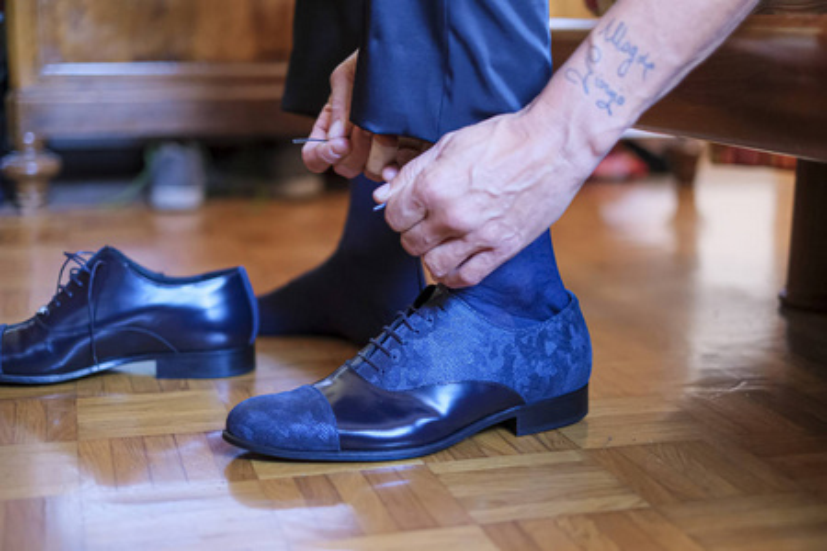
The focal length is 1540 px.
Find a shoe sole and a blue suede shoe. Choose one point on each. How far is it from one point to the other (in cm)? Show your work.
Shoe sole: pixel (517, 417), depth ≈ 118.9 cm
Blue suede shoe: pixel (427, 386), depth ≈ 115.0 cm
Difference in the image plane ≈ 7.5 cm
Depth difference = 118.9 - 115.0 = 3.9 cm
Distance = sqrt(difference in the image plane^2 + depth difference^2) = sqrt(7.5^2 + 3.9^2) = 8.5 cm
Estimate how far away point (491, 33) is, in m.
1.12
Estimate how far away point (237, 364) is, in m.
1.36
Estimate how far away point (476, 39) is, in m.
1.11
